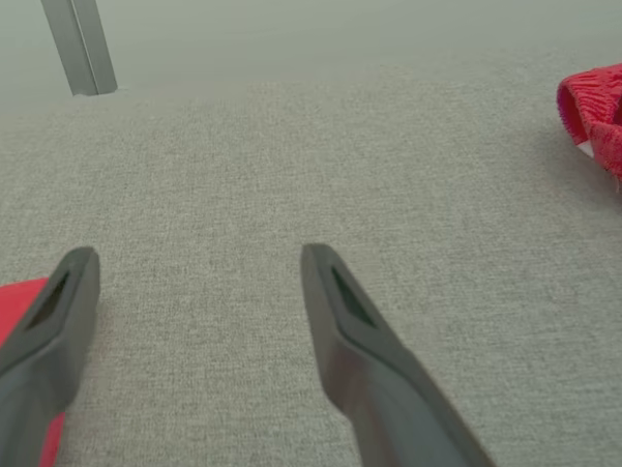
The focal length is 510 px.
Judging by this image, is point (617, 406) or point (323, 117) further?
point (323, 117)

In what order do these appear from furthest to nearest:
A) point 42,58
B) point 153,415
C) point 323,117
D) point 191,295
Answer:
1. point 42,58
2. point 323,117
3. point 191,295
4. point 153,415

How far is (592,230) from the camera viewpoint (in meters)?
0.263

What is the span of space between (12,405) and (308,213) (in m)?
0.212

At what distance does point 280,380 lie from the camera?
199mm

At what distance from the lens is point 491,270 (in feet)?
0.795

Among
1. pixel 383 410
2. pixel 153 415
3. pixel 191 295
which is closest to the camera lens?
pixel 383 410

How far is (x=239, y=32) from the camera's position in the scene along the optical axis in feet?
2.250

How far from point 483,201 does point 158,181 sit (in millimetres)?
171

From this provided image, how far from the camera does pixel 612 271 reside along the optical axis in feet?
0.803

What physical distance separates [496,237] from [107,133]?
9.91 inches

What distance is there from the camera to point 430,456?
7.0 cm

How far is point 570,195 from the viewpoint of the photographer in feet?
0.922

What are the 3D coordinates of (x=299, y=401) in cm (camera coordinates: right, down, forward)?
(-0.5, 6.2, 19.4)

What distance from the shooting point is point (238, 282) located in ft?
0.764

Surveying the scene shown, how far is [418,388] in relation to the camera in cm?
7.9

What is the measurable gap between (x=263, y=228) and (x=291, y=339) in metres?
0.067

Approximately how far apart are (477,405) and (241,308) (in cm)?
9.3

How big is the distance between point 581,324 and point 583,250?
0.043 metres

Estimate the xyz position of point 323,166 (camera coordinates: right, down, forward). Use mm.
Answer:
(6, -38, 301)

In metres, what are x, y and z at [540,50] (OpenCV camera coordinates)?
(0.172, -0.141, 0.438)

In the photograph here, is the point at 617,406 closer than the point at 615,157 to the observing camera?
Yes

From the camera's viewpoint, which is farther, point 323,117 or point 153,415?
point 323,117
